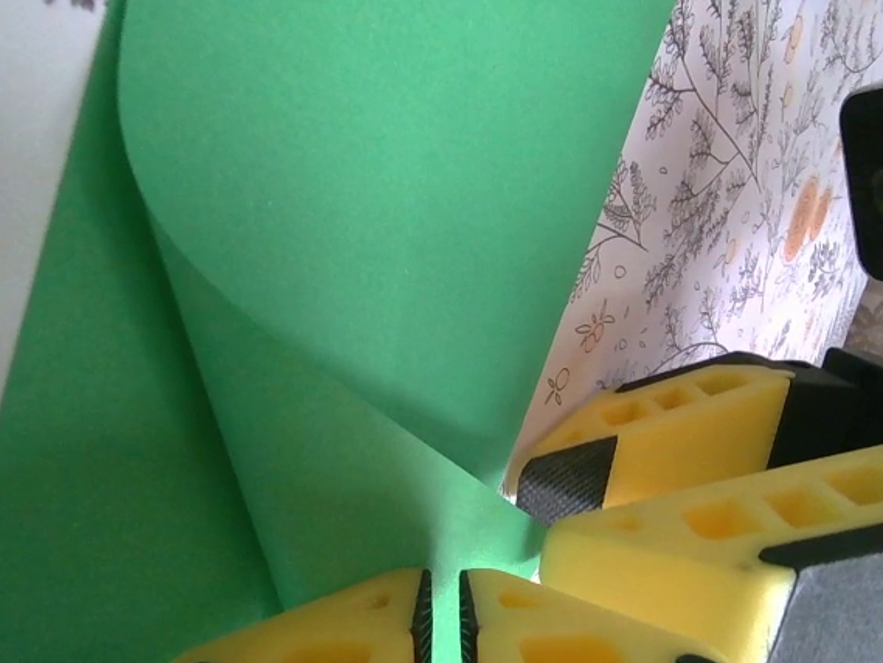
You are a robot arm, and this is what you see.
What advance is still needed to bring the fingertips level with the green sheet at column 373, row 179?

1.4 centimeters

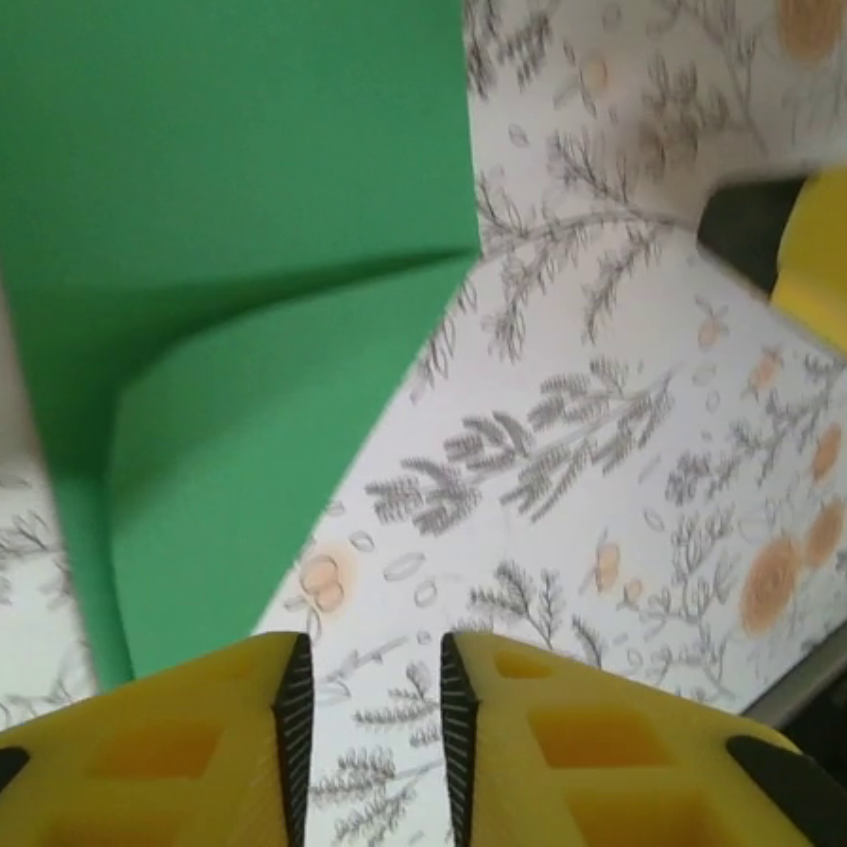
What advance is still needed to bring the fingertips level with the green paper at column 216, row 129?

6.3 centimeters

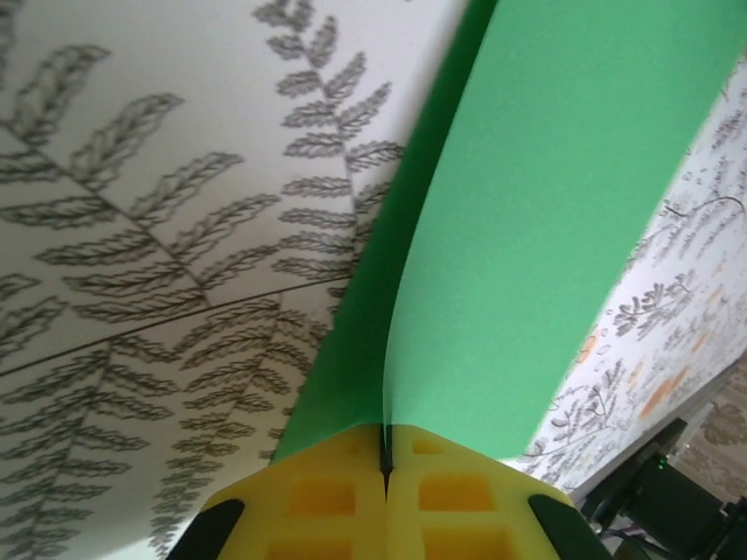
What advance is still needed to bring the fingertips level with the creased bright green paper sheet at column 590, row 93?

3.3 centimeters

